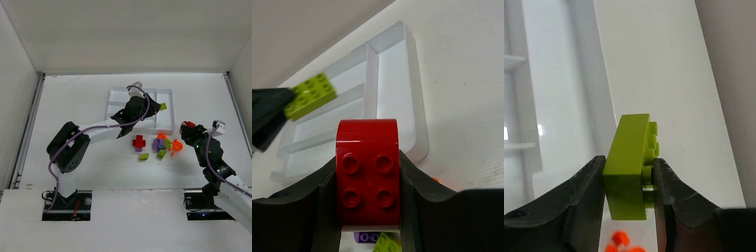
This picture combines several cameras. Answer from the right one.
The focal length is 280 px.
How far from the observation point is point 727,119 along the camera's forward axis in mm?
628

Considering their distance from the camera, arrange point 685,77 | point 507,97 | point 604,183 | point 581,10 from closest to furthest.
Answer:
point 604,183
point 507,97
point 581,10
point 685,77

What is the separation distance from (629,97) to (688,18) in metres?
0.268

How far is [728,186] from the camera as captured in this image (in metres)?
0.535

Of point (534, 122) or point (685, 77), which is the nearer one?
point (534, 122)

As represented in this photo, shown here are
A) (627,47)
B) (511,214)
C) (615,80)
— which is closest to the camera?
(511,214)

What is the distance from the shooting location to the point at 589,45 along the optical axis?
328mm

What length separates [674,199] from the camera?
3.48 inches

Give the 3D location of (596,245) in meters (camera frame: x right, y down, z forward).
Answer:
(-0.016, 0.056, 0.130)

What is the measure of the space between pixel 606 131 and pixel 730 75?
41.2cm

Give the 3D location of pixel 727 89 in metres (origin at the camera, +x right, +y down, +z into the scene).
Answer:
(0.222, -0.083, 0.621)

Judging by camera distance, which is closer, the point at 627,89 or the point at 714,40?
the point at 627,89

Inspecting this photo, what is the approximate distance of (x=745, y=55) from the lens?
1.943 feet

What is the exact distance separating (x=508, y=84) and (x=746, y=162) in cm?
51.9

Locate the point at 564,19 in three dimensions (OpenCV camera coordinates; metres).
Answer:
(-0.077, -0.126, 0.336)

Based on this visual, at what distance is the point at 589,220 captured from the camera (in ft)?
0.372

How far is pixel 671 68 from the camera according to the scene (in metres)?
0.479

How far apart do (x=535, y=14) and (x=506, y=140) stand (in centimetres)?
14.4

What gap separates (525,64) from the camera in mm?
256

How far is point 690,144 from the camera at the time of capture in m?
0.476

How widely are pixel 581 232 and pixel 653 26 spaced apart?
0.426 metres

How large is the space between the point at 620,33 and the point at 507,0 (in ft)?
0.532

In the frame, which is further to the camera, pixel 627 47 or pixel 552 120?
pixel 627 47
